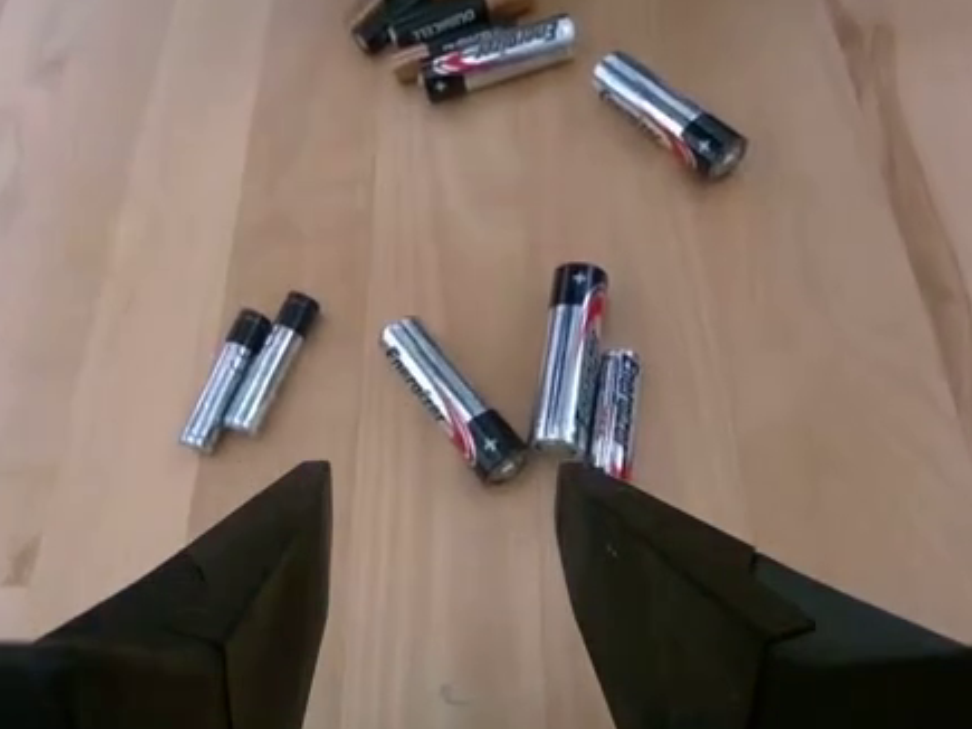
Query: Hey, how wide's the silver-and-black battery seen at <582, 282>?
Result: about 0.013 m
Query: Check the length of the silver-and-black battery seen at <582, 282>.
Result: about 0.049 m
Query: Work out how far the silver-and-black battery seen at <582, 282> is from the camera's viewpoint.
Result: about 0.183 m
